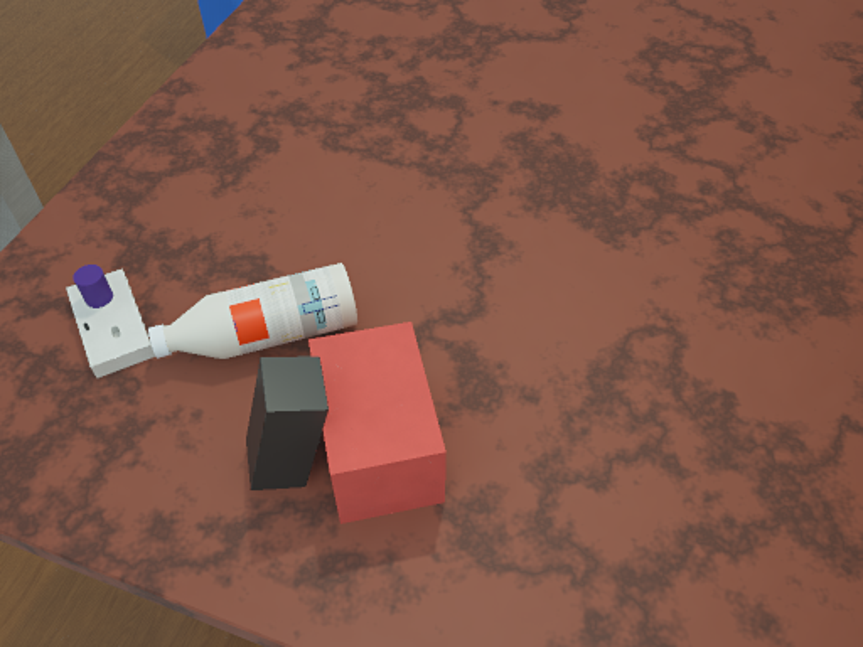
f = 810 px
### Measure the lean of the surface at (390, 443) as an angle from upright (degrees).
90 deg

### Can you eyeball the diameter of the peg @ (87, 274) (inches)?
1 inch

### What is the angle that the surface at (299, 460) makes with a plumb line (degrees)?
0 deg

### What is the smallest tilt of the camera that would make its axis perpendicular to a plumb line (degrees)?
51 deg

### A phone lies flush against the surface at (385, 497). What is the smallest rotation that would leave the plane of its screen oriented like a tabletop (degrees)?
90 deg

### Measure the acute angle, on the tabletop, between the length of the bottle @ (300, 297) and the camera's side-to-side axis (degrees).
19 deg

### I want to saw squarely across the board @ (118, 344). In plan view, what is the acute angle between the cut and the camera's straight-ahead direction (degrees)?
63 deg

